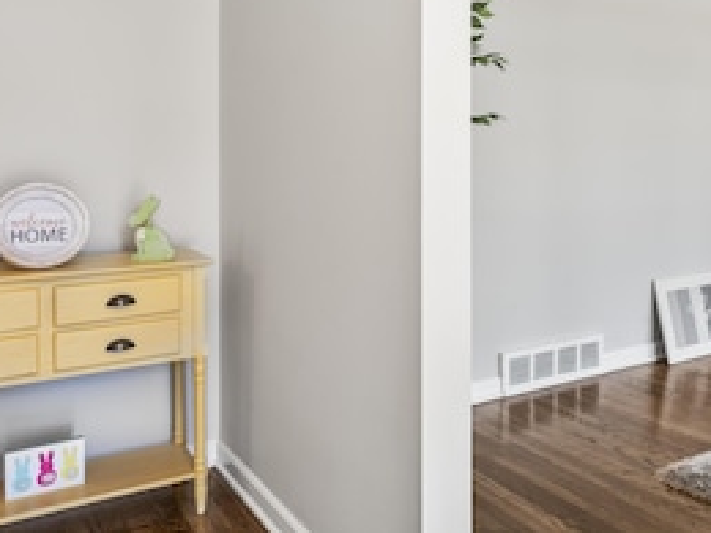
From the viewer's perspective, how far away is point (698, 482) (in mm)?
2553

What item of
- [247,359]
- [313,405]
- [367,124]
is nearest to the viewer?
[367,124]

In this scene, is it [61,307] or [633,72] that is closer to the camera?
[61,307]

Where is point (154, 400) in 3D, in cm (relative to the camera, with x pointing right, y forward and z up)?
(-67, 290, -44)

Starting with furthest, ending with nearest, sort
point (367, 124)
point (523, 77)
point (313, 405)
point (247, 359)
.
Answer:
1. point (523, 77)
2. point (247, 359)
3. point (313, 405)
4. point (367, 124)

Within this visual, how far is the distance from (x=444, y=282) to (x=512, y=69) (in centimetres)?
206

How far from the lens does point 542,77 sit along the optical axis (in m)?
3.48

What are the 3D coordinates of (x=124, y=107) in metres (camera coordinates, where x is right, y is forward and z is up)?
(-0.78, 2.71, 0.56)

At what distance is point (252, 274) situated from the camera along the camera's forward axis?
8.60 ft

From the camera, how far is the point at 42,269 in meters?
2.39

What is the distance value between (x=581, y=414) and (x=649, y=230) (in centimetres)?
121

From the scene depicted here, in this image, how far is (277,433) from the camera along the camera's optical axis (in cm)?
249

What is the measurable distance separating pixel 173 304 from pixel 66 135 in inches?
27.4

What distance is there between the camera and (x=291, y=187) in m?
2.28

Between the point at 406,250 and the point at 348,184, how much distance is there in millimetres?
331

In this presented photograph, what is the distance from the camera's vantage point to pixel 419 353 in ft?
5.44

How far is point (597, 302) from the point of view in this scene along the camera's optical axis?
3.81 m

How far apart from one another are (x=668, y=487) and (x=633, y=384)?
1149 millimetres

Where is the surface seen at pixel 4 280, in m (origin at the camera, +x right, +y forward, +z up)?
(-0.94, 2.29, -0.01)

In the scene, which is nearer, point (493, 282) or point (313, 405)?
point (313, 405)

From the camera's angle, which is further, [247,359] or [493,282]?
[493,282]

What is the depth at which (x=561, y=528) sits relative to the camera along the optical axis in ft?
7.81

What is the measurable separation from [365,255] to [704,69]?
311 centimetres
